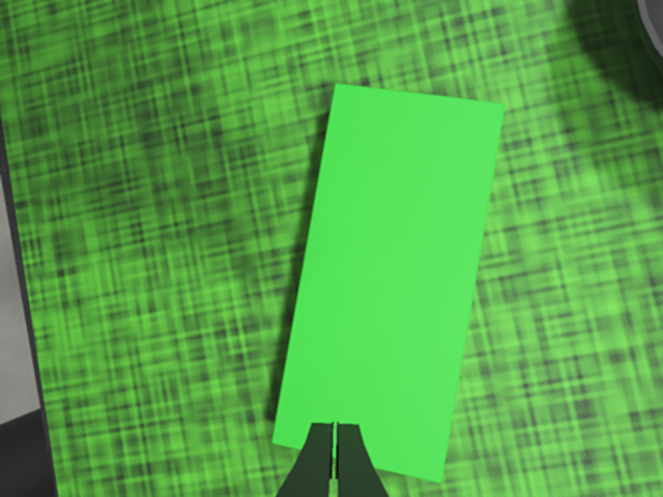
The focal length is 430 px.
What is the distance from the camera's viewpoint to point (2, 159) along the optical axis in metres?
0.283

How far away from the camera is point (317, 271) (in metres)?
0.230

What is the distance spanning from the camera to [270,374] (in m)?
0.254

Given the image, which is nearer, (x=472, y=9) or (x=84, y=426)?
(x=472, y=9)

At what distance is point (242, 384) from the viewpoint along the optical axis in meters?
0.256

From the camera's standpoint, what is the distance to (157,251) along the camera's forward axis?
0.873 feet

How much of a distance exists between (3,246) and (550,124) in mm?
1524

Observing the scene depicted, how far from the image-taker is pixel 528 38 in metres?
0.243

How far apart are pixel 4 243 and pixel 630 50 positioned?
1556 millimetres

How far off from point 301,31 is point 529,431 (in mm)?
266

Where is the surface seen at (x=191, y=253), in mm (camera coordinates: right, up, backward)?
(-87, -3, -263)

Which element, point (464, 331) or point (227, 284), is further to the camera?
point (227, 284)

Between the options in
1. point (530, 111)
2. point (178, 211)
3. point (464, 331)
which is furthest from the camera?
point (178, 211)

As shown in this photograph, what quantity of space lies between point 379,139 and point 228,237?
0.354ft

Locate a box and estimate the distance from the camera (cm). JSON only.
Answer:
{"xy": [390, 273], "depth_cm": 22.5}

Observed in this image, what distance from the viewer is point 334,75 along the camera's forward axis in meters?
0.256

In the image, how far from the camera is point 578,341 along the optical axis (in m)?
0.233

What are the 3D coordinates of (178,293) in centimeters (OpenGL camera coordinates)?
(-9.4, -2.8, -26.3)
